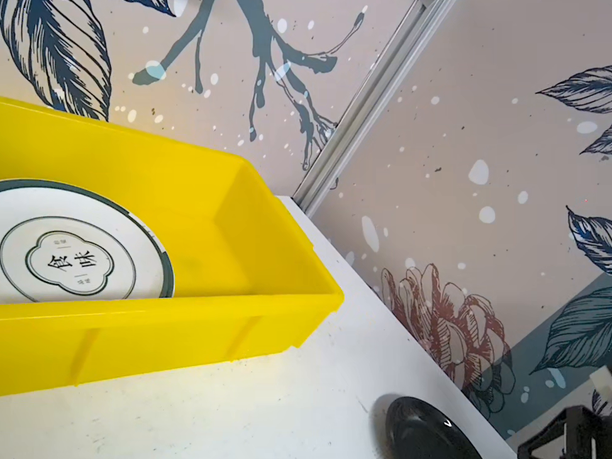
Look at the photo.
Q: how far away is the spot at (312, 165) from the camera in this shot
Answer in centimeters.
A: 84.5cm.
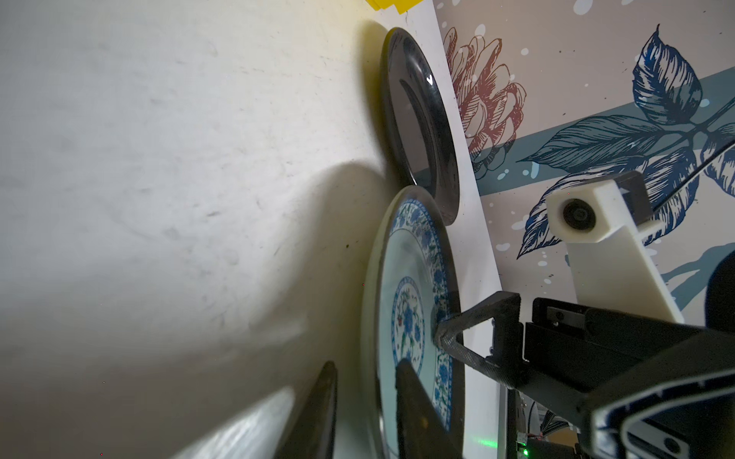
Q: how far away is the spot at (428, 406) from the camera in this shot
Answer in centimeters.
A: 7.1cm.
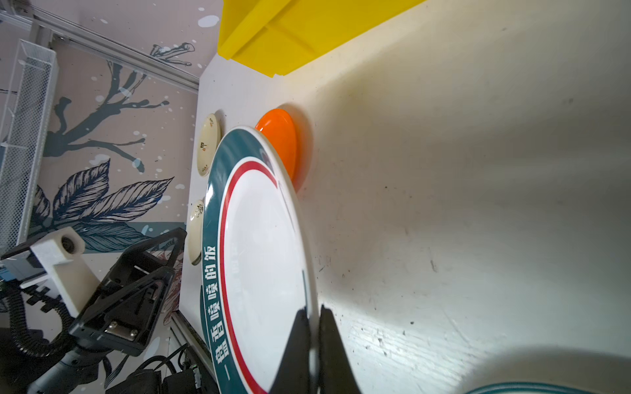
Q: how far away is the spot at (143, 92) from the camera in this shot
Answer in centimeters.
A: 69.9cm.
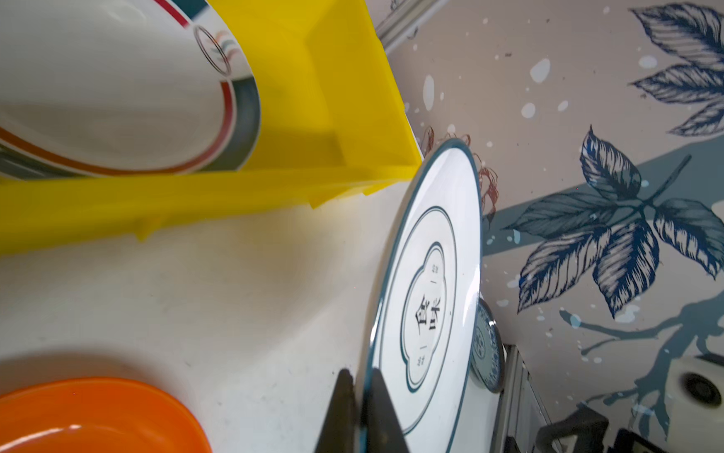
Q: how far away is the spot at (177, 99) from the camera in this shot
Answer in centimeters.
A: 20.2cm.
